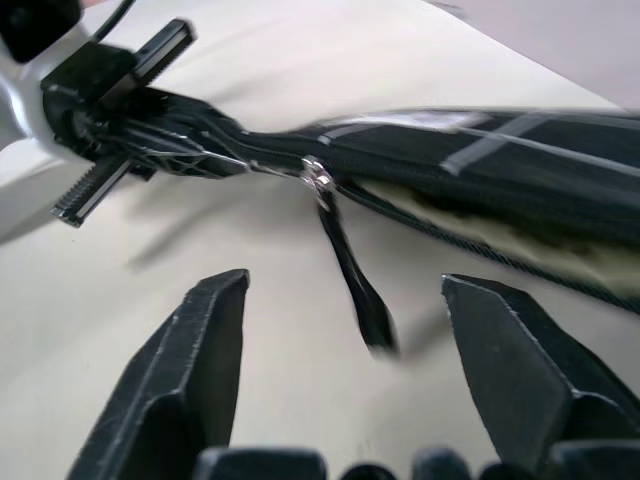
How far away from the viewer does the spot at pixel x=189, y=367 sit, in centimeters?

6.1 cm.

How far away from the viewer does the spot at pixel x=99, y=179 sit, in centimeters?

19.3 cm.

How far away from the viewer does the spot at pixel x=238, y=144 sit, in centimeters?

16.5 cm.

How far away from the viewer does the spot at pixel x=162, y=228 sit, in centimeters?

23.0 cm.

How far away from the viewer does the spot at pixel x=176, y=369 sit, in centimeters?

6.1 cm.

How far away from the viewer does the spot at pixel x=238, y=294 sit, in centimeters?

8.9 cm.

